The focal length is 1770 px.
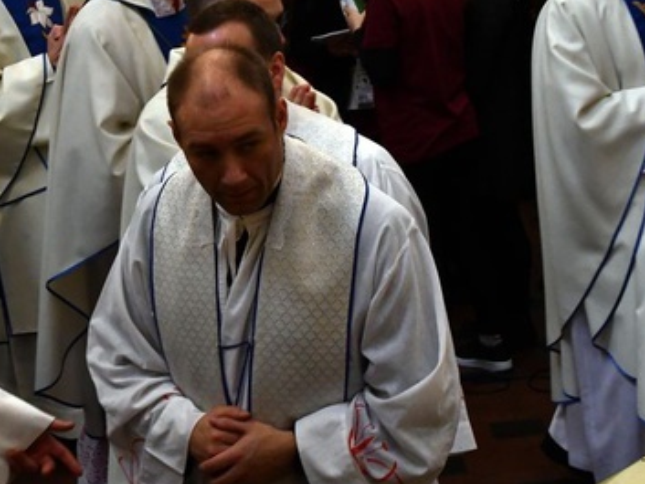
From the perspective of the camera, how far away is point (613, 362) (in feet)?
17.3

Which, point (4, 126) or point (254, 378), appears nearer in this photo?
point (254, 378)

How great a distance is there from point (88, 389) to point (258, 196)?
7.60ft

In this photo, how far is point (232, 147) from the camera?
3.10 meters

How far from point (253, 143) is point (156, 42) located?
2169 millimetres

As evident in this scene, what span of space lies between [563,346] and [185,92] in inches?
100

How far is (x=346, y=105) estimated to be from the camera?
22.5ft

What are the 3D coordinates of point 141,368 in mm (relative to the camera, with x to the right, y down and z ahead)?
(-352, 246, 3439)

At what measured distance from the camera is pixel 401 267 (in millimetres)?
3243

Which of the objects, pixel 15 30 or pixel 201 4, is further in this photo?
pixel 15 30

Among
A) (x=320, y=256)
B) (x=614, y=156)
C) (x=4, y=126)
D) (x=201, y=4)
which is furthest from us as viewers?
(x=4, y=126)

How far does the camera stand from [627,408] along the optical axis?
5233 millimetres

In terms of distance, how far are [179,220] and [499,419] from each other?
2916 millimetres

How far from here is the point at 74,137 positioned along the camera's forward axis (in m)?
5.14

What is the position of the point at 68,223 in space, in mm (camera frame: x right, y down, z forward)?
(-740, -54, 5142)

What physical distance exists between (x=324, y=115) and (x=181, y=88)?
3.39 feet

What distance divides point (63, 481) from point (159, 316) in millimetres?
2645

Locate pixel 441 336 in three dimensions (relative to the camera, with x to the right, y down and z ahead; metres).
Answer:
(0.22, 0.17, 3.28)

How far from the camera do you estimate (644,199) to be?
204 inches

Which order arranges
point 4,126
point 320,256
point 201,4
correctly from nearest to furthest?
point 320,256, point 201,4, point 4,126

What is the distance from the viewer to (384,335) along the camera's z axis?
3248 millimetres

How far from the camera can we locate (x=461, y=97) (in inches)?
257
